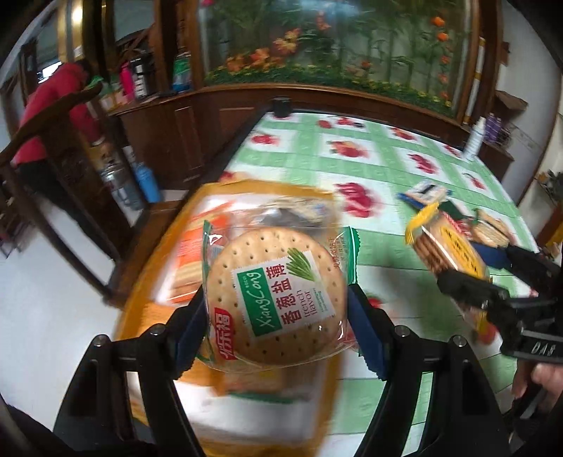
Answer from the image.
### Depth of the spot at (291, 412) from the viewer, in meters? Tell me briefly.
In this image, the depth of the spot at (291, 412) is roughly 0.136 meters.

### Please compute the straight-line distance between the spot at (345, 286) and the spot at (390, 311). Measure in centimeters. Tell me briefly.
Measured in 3D, the distance from the spot at (345, 286) to the spot at (390, 311) is 14.0 centimeters.

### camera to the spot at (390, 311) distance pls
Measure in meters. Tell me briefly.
Looking through the camera, the spot at (390, 311) is about 0.204 meters away.

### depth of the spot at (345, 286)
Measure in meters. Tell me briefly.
In camera coordinates, the spot at (345, 286) has a depth of 0.111 meters.

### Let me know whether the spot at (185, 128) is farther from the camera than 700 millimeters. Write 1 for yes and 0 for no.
1

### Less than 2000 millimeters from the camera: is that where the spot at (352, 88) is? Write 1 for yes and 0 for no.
1

